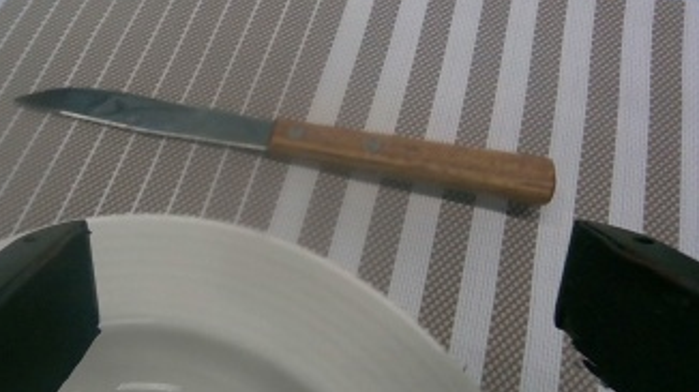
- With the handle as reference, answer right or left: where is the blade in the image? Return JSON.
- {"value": "left"}
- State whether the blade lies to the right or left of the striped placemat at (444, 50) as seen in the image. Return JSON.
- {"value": "left"}
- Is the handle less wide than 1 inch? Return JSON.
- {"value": true}
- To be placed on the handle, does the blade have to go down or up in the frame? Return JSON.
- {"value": "down"}
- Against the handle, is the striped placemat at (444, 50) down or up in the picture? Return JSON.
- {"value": "up"}
